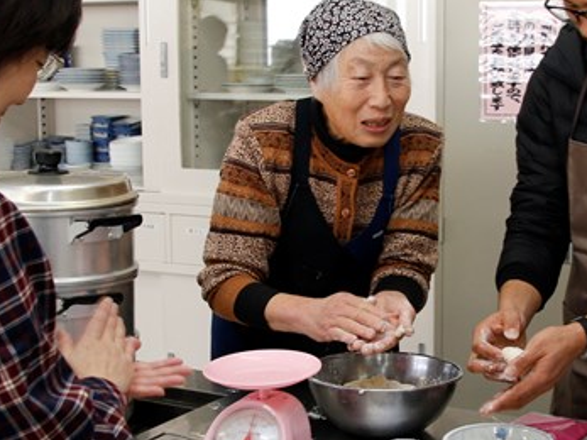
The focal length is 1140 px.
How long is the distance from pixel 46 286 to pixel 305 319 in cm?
100

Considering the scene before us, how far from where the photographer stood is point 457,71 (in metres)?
3.44

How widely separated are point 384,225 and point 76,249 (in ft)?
2.18

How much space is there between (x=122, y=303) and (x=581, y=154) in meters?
1.05

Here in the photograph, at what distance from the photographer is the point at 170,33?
13.0 feet

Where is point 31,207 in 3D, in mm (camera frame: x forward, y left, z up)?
(2416, 559, 27)

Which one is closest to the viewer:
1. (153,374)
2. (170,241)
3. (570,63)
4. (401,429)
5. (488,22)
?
(153,374)

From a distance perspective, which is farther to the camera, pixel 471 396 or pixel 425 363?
pixel 471 396

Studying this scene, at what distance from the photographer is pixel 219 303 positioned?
2251 mm

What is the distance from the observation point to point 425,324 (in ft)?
11.8

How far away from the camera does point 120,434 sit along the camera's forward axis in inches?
45.4

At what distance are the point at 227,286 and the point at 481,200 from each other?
1.41 metres

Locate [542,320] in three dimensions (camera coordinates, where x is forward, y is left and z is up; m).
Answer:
(3.40, -0.74, -0.30)

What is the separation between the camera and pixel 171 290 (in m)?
4.04

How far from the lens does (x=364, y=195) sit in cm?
234

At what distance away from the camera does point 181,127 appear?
13.1ft

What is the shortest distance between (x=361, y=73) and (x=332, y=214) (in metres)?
0.29

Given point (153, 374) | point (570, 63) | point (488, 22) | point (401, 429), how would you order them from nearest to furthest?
point (153, 374) < point (401, 429) < point (570, 63) < point (488, 22)

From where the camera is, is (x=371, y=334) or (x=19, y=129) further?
(x=19, y=129)

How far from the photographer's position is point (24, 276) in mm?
1080

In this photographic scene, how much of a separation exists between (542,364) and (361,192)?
0.61 m

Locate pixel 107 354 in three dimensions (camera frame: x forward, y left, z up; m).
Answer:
(1.27, 0.21, -0.15)

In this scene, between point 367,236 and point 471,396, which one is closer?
point 367,236
